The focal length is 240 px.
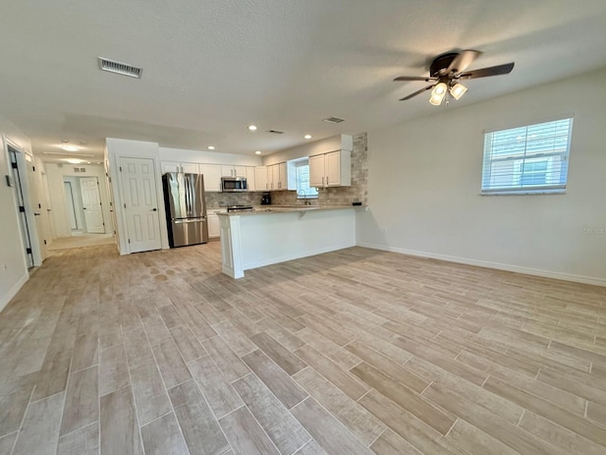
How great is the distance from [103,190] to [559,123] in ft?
38.6

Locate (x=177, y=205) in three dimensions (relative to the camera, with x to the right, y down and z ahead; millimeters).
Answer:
(-3096, -531, 6032)

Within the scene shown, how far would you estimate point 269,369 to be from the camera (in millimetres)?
1694

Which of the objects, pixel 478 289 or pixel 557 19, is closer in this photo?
pixel 557 19

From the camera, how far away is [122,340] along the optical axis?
6.92 feet

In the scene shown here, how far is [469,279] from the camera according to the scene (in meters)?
3.32

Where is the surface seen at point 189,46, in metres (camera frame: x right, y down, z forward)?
(-1.03, -1.63, 2.22)

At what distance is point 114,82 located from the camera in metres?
2.82

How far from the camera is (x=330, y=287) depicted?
318 centimetres

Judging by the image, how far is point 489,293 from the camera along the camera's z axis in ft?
9.32

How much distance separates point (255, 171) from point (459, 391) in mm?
7531

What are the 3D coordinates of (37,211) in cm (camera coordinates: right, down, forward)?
(-553, -33, 514)

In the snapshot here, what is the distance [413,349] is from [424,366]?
184 millimetres

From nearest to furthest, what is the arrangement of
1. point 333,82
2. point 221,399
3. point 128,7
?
1. point 221,399
2. point 128,7
3. point 333,82

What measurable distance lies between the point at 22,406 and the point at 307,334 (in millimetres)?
1838

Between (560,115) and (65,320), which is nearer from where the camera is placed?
(65,320)

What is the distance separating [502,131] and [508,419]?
3845 mm

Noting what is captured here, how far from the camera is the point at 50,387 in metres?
1.60

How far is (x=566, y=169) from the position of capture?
10.1 feet

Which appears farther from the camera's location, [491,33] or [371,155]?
[371,155]

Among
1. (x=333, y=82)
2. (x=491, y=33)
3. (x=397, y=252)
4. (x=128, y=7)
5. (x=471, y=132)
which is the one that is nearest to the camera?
(x=128, y=7)

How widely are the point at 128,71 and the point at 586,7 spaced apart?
408cm

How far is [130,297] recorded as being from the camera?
3027 mm
